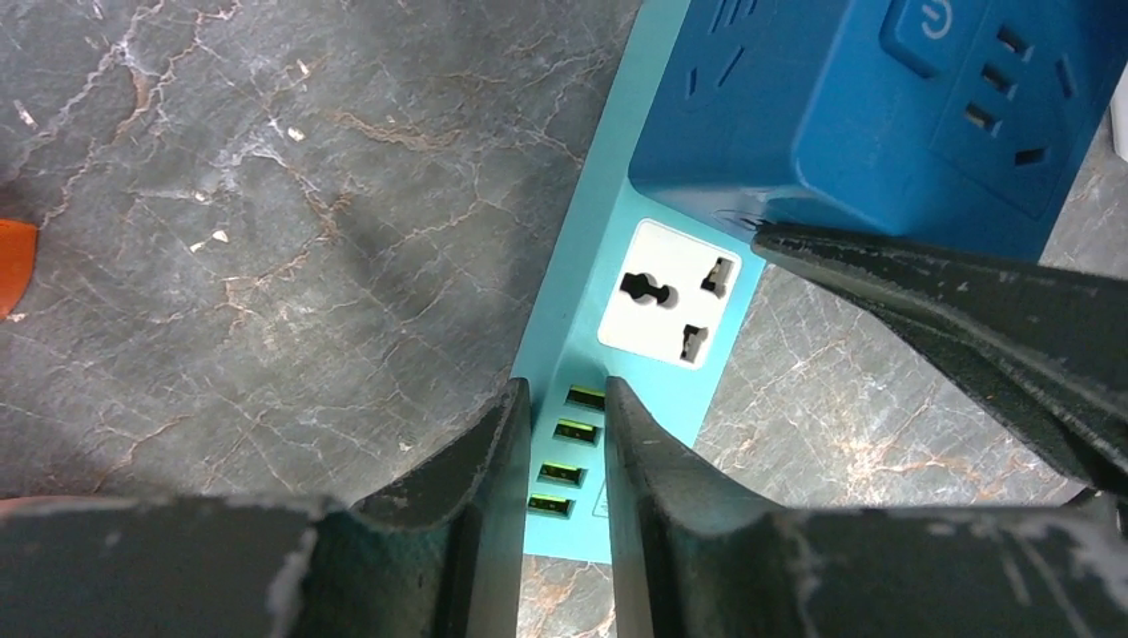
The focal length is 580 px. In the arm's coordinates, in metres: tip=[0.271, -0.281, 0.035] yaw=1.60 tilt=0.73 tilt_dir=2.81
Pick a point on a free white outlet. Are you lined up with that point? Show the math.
Free white outlet: pixel (667, 293)
Spot straight below the gripper: (565, 392)
Error right in the image ≈ 0.025 m
Error up in the image ≈ 0.025 m
Image right, in the arm's axes = (cos(yaw), sin(yaw)) = (cos(1.60), sin(1.60)) = (-0.029, 1.000)
Image up, in the arm's axes = (-sin(yaw), cos(yaw)) = (-1.000, -0.029)
Move = error right * image right + error up * image up = 0.025 * (-0.029, 1.000) + 0.025 * (-1.000, -0.029) = (-0.026, 0.024) m
New position = tip + move = (0.271, -0.281) + (-0.026, 0.024) = (0.245, -0.257) m
Distance to move = sqrt((-0.026)^2 + 0.024^2) = 0.035 m
Lined up (within 0.02 m)? 0.035 >= 0.02, so no
